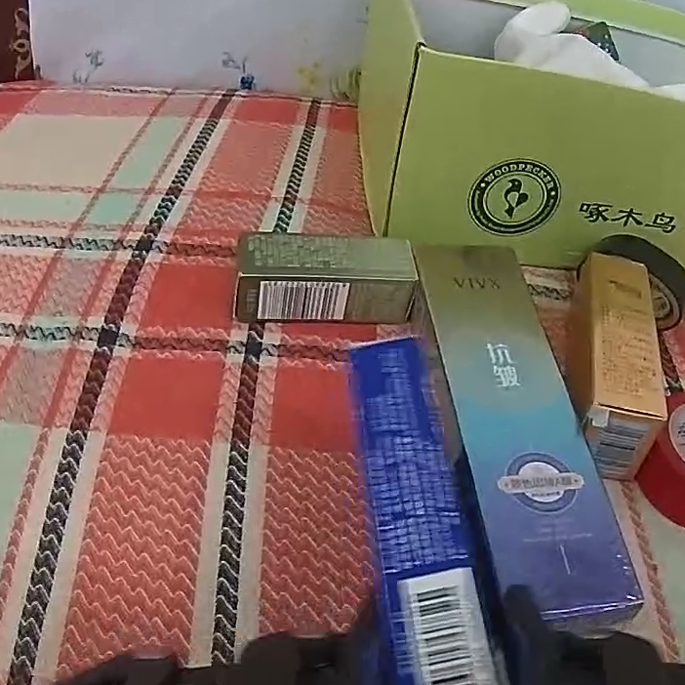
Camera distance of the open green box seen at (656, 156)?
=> About 0.26 m.
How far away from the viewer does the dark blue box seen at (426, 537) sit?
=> About 0.15 m from the camera.
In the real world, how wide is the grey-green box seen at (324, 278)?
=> About 0.03 m across.
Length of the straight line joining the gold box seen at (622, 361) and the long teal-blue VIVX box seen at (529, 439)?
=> Best guess: 0.04 m.
